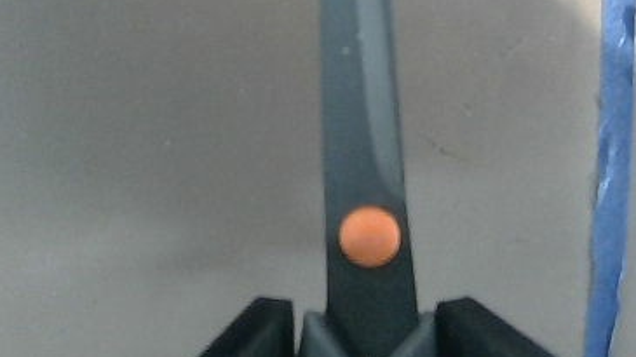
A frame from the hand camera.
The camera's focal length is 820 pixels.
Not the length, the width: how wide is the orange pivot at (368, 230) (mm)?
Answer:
10 millimetres.
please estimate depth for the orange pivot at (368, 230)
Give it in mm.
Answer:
141 millimetres.
